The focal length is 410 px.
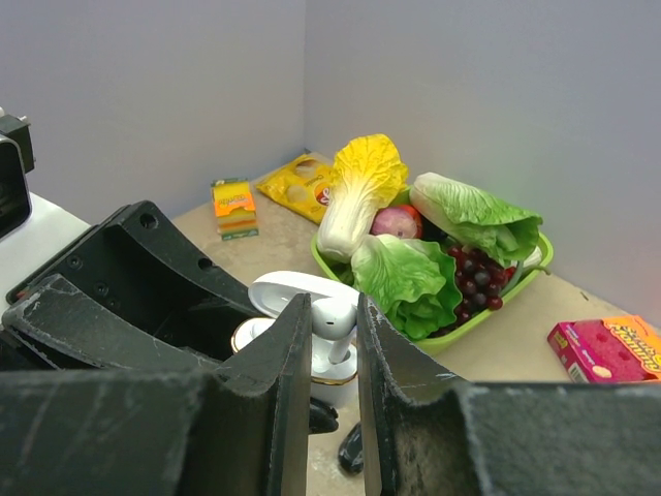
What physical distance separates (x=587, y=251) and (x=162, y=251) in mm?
693

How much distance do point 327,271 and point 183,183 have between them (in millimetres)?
399

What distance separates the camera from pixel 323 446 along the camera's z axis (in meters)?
0.49

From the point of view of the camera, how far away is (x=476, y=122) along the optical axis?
0.69m

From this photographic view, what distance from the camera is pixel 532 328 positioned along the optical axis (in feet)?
2.07

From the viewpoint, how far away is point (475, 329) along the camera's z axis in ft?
0.41

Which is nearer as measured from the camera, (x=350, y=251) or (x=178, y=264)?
(x=178, y=264)

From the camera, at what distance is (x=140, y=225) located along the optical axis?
0.18 m

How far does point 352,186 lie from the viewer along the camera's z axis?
62.4 cm

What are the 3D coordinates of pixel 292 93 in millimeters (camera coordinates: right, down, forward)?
(-104, -363, 915)

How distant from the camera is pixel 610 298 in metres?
0.68

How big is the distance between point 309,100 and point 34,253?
2.822 feet

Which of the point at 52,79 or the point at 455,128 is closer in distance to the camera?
the point at 52,79

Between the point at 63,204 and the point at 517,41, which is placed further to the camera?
the point at 63,204

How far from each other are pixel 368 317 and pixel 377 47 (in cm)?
75.5

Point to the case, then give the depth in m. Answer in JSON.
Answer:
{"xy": [336, 370], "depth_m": 0.164}

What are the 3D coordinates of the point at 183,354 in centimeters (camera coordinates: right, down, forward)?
(-4.4, 2.9, 11.6)

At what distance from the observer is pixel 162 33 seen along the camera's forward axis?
0.64m
